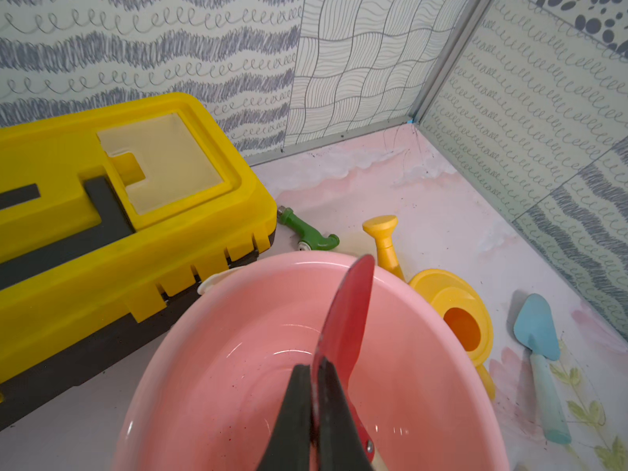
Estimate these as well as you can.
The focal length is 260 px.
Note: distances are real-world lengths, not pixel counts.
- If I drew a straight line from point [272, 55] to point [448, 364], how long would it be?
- About 0.412 metres, straight-line.
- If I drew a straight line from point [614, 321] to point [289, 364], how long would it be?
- About 0.648 metres, straight-line.
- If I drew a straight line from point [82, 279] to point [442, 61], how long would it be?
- About 0.732 metres, straight-line.
